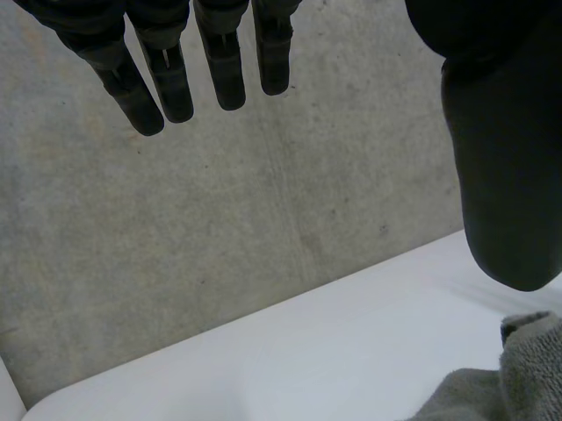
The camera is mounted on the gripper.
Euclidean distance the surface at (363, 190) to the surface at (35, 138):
63.5 cm
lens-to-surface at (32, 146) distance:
57.4 cm
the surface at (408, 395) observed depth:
43.8 cm
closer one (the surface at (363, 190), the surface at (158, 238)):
The surface at (158, 238)
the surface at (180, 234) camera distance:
66.4 cm
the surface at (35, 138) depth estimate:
57.4 cm
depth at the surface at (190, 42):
63.4 cm
